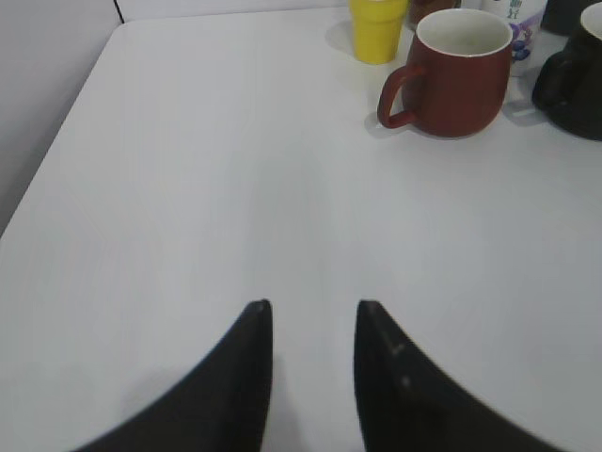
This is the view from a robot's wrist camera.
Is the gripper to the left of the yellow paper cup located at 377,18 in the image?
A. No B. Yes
B
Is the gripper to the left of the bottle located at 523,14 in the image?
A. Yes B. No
A
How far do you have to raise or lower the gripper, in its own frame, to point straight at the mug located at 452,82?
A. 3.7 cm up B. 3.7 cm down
A
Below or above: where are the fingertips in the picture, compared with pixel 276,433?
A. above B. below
A
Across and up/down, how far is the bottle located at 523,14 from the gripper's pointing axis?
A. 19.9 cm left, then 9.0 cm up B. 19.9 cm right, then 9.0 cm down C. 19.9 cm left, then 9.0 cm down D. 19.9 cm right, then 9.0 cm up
D
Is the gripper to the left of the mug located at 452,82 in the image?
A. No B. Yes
B
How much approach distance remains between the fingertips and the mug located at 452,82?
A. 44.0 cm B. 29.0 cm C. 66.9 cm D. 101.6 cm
B
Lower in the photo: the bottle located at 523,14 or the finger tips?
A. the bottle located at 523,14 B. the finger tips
B
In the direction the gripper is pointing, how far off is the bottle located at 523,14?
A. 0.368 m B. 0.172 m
A
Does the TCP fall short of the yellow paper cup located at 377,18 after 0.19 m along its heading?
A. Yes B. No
A
